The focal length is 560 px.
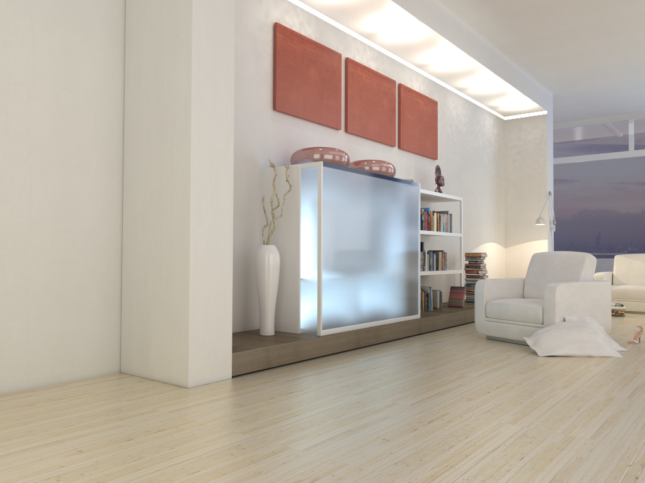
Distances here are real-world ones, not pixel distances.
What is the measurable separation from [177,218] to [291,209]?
4.43 feet

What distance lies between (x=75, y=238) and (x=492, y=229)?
7152 mm

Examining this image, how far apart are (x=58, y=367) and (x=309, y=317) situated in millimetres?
1863

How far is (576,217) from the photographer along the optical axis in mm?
15746

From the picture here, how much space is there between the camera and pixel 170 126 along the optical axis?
352 cm

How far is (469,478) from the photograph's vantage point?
201cm

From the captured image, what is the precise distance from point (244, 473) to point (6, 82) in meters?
2.64

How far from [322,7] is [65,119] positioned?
2964 mm

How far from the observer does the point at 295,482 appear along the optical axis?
1974 mm

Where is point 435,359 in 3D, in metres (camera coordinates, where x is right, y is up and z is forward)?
(0.88, -0.92, 4.34)

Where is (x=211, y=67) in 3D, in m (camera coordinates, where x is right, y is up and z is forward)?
(-0.70, 1.10, 3.53)

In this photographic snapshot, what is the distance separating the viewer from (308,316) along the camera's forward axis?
4.52m

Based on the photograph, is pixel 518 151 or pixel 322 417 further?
pixel 518 151

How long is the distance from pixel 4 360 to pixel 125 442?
1.31 meters

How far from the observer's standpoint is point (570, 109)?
1053cm

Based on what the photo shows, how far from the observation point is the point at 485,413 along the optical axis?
2.85 m

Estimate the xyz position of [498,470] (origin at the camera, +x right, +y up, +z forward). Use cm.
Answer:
(66, -86, 209)

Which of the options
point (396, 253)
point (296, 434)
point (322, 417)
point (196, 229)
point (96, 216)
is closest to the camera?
point (296, 434)

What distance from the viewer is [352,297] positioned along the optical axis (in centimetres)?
478

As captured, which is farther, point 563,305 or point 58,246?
point 563,305

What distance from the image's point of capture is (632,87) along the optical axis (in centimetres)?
911

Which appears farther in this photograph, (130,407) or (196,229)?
(196,229)

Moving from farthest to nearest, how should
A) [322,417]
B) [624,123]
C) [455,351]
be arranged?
[624,123] > [455,351] > [322,417]
